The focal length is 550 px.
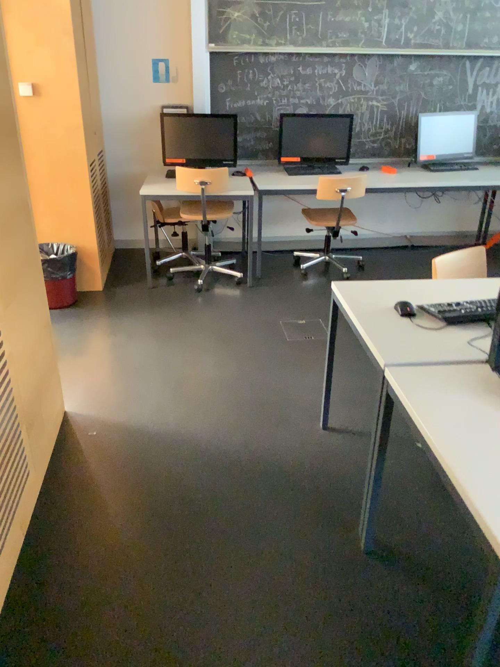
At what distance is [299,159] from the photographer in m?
4.55

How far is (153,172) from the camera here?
16.2ft

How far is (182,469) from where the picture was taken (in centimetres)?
232

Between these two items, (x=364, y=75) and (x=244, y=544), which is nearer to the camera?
(x=244, y=544)

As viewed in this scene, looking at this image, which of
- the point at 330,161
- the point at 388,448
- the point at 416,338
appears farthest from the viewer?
the point at 330,161

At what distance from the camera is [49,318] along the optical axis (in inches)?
144

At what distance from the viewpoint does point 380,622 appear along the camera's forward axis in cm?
169

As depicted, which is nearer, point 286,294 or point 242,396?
point 242,396

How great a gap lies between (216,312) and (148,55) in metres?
2.27

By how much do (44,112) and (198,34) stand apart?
59.6 inches

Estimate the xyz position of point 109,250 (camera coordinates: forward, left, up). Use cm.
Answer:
(445, 112, 61)

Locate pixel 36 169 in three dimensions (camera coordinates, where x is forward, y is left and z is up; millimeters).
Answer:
(3729, 1433, 1058)

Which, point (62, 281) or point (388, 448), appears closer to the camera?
point (388, 448)

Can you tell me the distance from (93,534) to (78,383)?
108cm

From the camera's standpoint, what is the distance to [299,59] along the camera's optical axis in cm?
449

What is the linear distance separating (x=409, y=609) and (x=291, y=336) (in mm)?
1965

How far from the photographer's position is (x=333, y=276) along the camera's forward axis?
4516mm

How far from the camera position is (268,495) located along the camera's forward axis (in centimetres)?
219

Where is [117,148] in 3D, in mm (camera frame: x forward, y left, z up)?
(4648, 1108, 1493)

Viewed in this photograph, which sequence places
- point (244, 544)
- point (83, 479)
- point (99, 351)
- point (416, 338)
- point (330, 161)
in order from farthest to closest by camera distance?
point (330, 161), point (99, 351), point (83, 479), point (244, 544), point (416, 338)

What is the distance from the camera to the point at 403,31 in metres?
4.40

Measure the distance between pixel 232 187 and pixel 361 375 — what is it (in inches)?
75.3

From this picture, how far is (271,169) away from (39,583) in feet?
11.5
